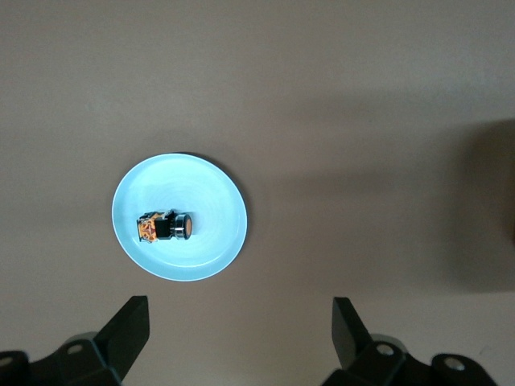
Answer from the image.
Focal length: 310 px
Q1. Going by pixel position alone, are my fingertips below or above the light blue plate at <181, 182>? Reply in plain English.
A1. The fingertips appear below the light blue plate at <181, 182> in the picture.

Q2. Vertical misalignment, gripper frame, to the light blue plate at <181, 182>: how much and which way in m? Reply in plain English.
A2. Move 0.058 m up.

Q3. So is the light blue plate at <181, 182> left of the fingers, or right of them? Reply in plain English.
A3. Left for the light blue plate at <181, 182>.

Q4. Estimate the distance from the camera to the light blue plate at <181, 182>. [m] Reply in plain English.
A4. Somewhere near 0.423 m.

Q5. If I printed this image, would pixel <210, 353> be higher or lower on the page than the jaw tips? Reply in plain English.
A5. In the image, pixel <210, 353> appears lower than the jaw tips.

